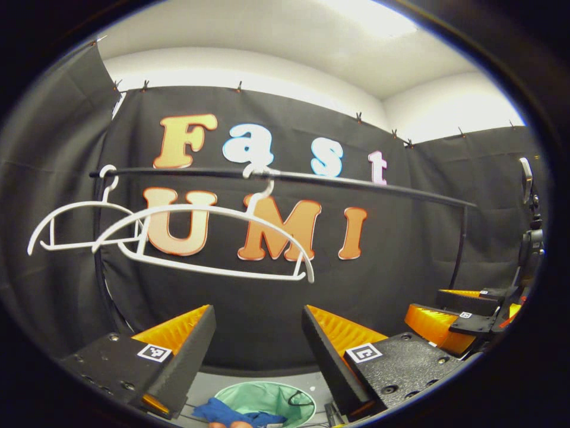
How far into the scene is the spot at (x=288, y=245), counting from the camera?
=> 79.6 centimeters
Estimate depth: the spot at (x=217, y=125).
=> 70.5 centimeters
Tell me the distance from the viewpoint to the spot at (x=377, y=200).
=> 94.8 centimeters
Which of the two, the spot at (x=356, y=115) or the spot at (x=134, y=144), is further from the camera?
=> the spot at (x=356, y=115)
